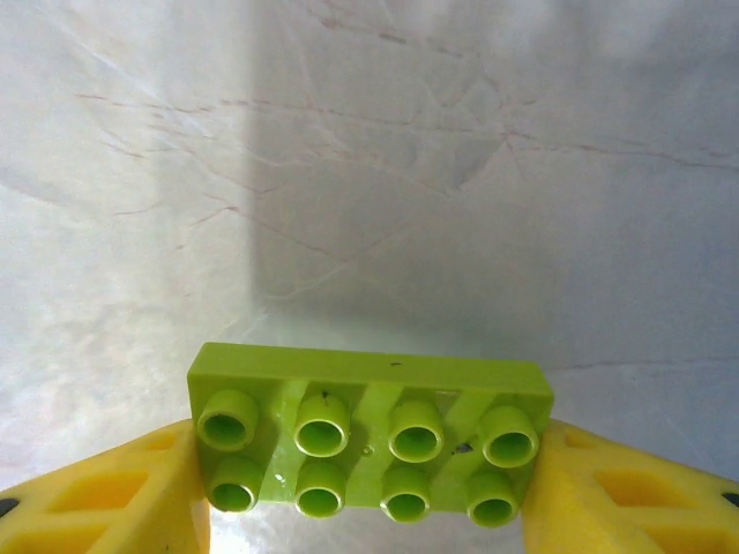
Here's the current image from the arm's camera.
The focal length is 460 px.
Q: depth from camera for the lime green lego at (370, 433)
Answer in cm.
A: approximately 8.2 centimetres
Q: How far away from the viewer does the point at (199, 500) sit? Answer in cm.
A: approximately 8.1 centimetres
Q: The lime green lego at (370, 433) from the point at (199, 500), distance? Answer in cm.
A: approximately 3.3 centimetres
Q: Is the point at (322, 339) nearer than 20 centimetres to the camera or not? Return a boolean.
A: true
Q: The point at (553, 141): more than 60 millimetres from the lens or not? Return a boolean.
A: true
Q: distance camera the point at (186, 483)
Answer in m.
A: approximately 0.074 metres
